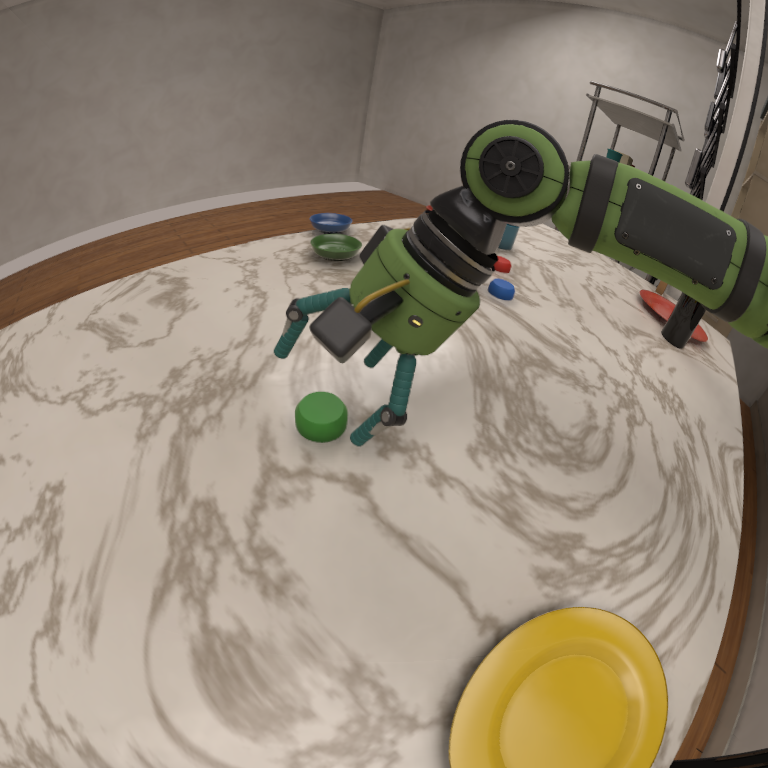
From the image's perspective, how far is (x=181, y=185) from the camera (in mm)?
3734

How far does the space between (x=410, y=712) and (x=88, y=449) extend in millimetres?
367

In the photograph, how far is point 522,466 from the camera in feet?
1.114

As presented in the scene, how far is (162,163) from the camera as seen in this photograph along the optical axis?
3349 millimetres

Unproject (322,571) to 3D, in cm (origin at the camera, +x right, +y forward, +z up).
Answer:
(-4.6, 23.8, -14.1)

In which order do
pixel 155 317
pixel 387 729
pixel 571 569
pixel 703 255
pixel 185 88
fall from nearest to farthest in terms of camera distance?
pixel 703 255 → pixel 387 729 → pixel 571 569 → pixel 155 317 → pixel 185 88

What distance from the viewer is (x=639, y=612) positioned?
220 millimetres

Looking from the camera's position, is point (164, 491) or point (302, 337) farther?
point (302, 337)

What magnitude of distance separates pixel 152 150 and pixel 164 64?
3.892ft

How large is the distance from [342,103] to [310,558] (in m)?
6.228

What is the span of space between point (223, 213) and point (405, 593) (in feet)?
14.583

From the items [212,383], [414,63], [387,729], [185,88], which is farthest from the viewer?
[414,63]

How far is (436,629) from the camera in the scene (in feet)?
0.702

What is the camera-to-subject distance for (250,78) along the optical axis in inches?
129.39

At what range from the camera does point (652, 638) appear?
0.198 meters

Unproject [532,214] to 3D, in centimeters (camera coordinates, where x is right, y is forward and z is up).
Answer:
(8.4, 17.2, 9.6)

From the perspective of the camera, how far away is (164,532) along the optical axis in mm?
232

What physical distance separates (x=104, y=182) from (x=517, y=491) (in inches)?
204.73

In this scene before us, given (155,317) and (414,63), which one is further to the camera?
(414,63)

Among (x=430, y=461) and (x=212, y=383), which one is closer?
(x=430, y=461)

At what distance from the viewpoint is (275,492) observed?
11.11 inches

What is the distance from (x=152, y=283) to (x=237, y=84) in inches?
195.10

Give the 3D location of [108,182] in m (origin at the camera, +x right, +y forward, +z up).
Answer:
(-3.468, 2.983, 2.536)
